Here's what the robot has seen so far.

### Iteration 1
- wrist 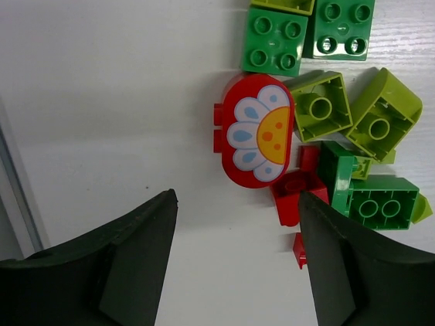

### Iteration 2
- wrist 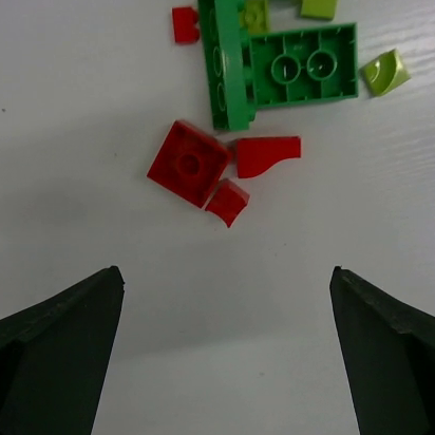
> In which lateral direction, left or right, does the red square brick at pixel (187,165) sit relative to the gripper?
left
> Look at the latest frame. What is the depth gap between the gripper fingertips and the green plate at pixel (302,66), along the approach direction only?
95 mm

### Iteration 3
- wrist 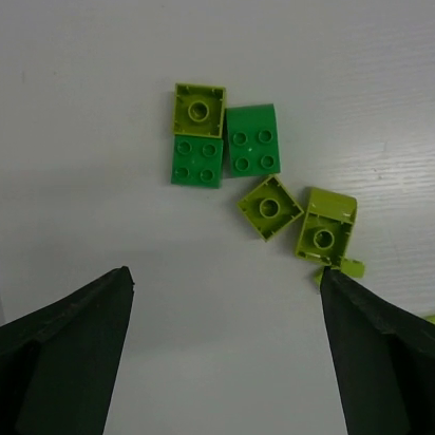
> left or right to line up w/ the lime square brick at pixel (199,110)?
left
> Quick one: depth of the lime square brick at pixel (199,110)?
267 mm
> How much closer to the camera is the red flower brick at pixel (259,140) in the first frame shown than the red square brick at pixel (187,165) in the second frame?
46 mm
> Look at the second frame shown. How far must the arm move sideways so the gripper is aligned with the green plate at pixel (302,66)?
34 mm to the right
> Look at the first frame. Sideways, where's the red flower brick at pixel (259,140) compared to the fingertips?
12 mm to the right
